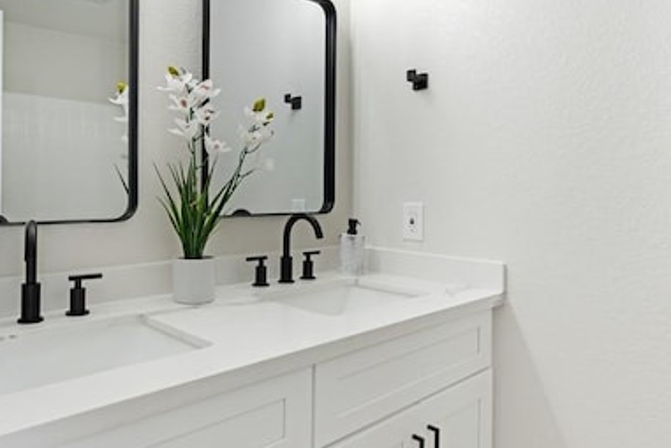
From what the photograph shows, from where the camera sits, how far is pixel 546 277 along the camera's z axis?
1.52m

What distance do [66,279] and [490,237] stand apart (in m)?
1.10

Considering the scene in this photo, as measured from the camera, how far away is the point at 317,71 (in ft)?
5.89

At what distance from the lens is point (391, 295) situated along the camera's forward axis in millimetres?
1614

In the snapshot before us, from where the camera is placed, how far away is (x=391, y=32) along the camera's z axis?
5.83 ft

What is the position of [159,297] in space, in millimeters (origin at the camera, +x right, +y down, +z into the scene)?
(-440, 181, 1356)

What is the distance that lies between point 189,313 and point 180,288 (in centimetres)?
9

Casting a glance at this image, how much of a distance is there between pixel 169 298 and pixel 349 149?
2.76ft

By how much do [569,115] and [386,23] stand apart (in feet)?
2.12

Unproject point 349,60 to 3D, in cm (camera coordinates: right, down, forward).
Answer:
(4, -56, 189)

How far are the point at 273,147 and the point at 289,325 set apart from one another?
0.68m

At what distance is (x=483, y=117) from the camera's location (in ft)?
5.24

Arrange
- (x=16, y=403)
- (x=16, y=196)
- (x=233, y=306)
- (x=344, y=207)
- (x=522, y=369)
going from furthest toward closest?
1. (x=344, y=207)
2. (x=522, y=369)
3. (x=233, y=306)
4. (x=16, y=196)
5. (x=16, y=403)

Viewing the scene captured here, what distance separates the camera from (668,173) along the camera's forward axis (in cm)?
132

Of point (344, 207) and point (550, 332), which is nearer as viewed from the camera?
point (550, 332)

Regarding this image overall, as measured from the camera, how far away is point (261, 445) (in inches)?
36.7

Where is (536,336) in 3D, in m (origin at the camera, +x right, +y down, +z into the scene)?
(0.51, 0.28, 1.55)

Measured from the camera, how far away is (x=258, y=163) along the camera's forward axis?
5.25 feet

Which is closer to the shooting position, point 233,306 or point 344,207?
point 233,306

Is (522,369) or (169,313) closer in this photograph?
(169,313)

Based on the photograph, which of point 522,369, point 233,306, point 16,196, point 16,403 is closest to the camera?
point 16,403

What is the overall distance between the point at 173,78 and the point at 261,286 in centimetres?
60

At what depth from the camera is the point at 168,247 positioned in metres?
1.40
